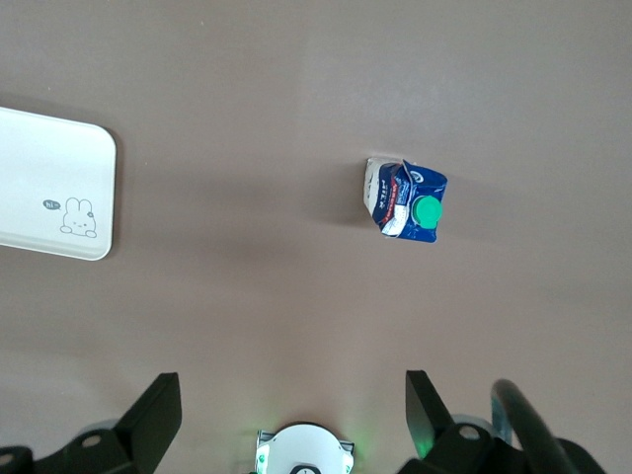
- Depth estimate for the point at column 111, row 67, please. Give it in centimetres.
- 56.2 cm
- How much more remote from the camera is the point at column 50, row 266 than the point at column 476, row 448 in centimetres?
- 54.2 cm
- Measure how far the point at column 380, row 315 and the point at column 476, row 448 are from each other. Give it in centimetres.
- 56.9 cm
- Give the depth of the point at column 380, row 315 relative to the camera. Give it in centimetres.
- 66.1 cm
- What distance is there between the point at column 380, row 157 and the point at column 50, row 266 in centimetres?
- 58.0 cm
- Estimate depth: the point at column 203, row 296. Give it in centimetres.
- 65.5 cm
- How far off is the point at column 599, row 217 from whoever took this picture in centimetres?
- 61.2 cm
